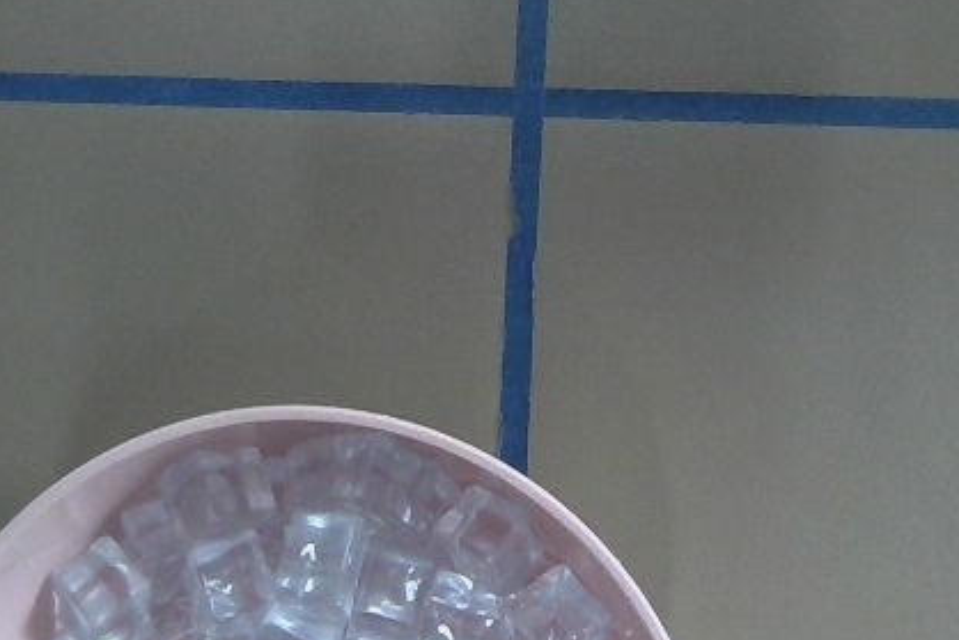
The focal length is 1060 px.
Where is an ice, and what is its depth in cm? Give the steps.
Position in the image: (487, 537)
Edge pixels: (445, 512), (536, 566)
Size in the image = sqrt((536 - 445)^2 + (566 - 512)^2) = 106 px
True size: about 3.1 cm
Distance from the camera = focal length * true size / size in the image = 1060 * 3.1 / 106 = 31.0 cm
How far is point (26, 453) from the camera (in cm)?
36.4
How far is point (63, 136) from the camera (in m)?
0.368
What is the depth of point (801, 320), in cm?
35.0
